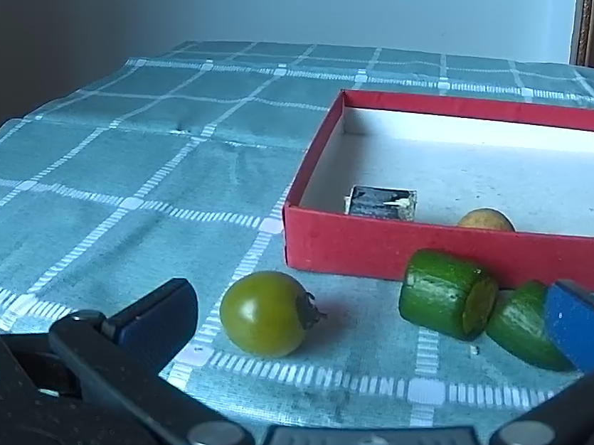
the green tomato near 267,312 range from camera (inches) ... 7
